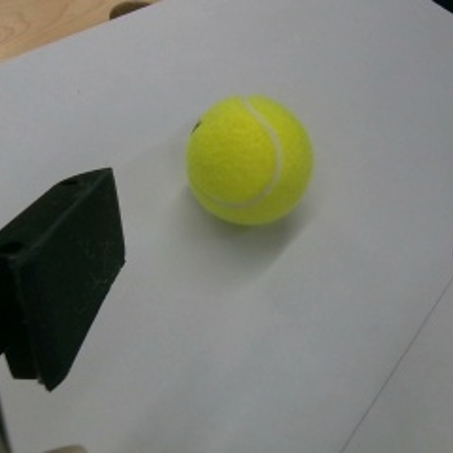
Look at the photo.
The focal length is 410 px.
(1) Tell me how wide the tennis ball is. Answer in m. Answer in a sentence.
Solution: I'd say 0.061 m.
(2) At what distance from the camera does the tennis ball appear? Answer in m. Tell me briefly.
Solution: About 0.186 m.
